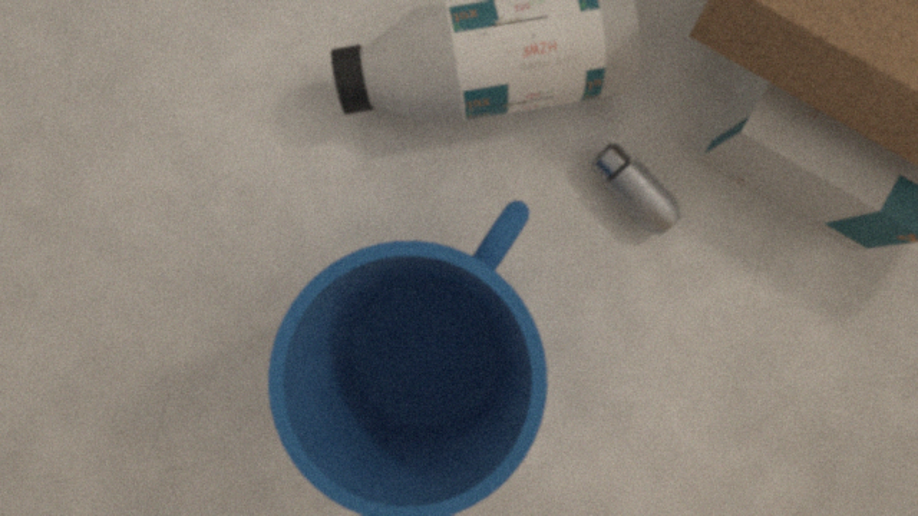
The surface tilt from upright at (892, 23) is 73 deg.
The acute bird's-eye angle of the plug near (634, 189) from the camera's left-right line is 48 deg.
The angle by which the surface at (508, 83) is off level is 49 deg.
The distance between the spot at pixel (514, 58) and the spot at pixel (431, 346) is 13.9 centimeters.
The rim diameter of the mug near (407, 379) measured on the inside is 7.7 centimeters.
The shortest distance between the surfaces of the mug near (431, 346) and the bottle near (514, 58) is 5.2 centimeters.
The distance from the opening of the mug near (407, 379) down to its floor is 11.3 centimeters.
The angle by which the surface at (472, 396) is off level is 1 deg.
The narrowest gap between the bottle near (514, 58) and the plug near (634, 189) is 2.2 centimeters.
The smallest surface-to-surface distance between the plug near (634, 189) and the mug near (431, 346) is 5.7 centimeters.
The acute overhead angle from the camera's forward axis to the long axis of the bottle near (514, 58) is 81 deg.
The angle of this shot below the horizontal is 86 deg.
